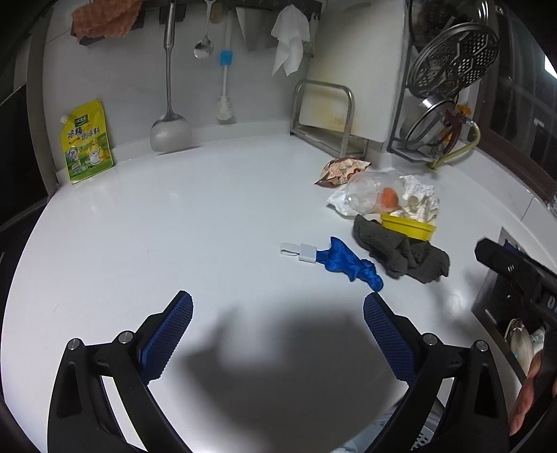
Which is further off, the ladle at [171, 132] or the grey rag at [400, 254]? The ladle.
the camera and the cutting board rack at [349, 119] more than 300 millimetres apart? Yes.
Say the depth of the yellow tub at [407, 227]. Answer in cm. About 20.5 centimetres.
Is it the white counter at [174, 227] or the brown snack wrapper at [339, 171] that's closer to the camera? The white counter.
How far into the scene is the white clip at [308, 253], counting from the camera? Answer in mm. About 221 millimetres.
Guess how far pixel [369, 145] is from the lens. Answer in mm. About 446 millimetres.
